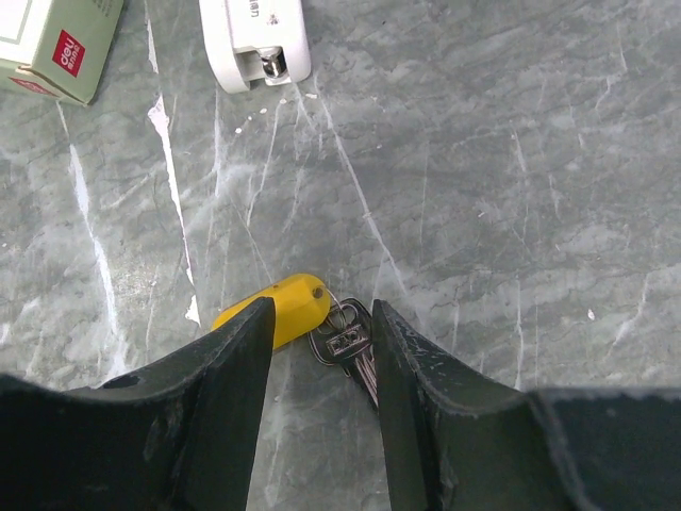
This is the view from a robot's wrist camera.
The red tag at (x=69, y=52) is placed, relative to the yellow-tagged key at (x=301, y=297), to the left in this shot.
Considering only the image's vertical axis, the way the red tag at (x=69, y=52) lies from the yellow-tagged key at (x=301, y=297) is up.
